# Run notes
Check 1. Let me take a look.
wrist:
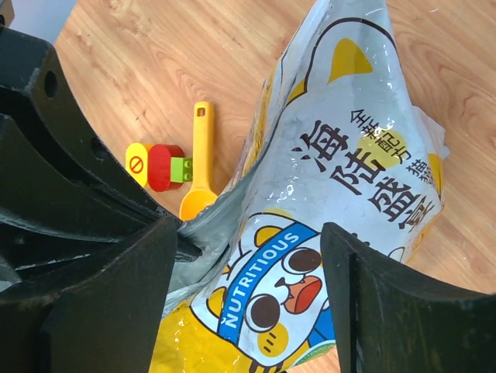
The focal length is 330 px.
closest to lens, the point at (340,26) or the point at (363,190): point at (340,26)
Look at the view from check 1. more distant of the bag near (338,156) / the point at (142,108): point at (142,108)
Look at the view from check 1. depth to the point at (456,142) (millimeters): 325
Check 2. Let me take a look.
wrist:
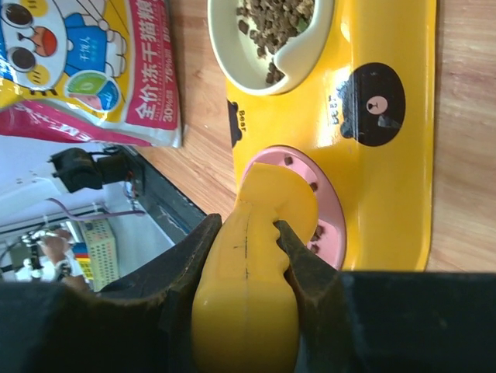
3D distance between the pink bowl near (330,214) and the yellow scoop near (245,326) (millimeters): 184
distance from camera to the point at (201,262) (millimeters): 98
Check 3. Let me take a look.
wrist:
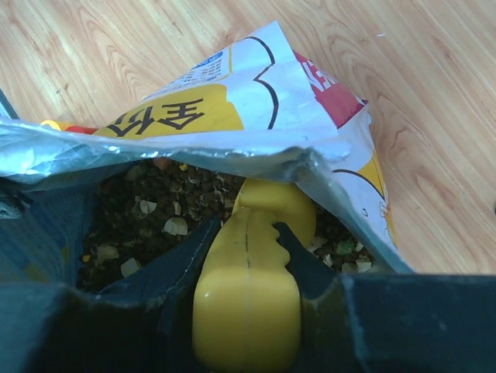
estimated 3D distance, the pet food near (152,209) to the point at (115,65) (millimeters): 222
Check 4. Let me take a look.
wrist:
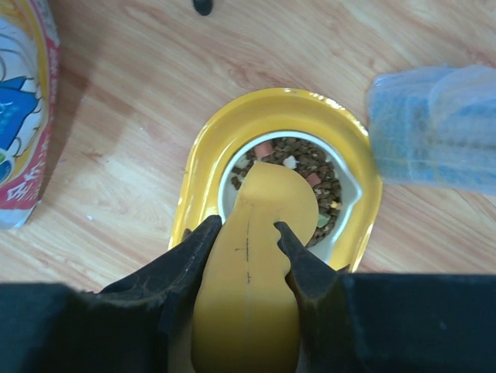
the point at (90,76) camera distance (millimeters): 355
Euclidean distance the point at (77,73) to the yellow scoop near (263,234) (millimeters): 331
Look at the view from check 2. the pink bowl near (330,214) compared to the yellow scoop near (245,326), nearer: yellow scoop
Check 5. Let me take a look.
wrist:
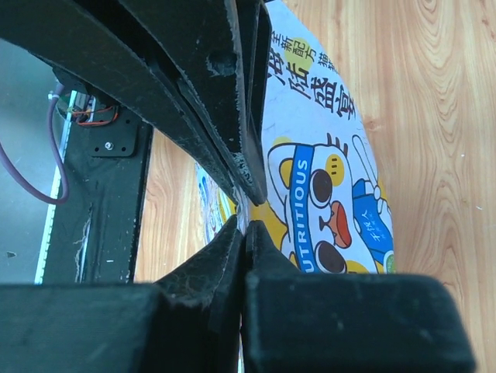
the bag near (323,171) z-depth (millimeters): 217
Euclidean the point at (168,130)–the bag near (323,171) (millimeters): 134
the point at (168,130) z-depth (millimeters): 107
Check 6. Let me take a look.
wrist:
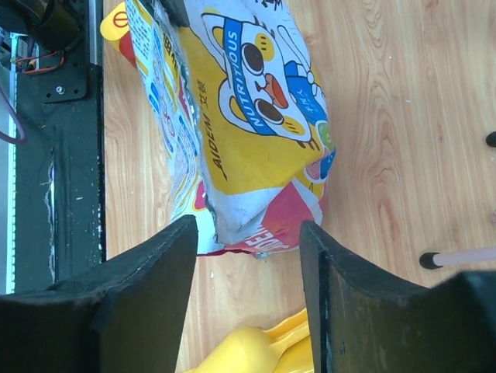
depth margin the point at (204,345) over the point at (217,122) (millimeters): 218
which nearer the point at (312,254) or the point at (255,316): point at (312,254)
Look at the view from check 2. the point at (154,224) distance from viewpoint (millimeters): 727
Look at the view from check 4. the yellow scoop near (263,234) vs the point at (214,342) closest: point at (214,342)
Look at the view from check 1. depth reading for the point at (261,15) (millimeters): 400
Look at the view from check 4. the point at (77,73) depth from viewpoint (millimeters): 355
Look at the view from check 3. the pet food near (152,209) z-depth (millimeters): 283
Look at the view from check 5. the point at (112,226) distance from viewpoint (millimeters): 440
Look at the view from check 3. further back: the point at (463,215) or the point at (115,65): point at (115,65)
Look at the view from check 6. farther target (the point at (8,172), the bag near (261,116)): point at (8,172)
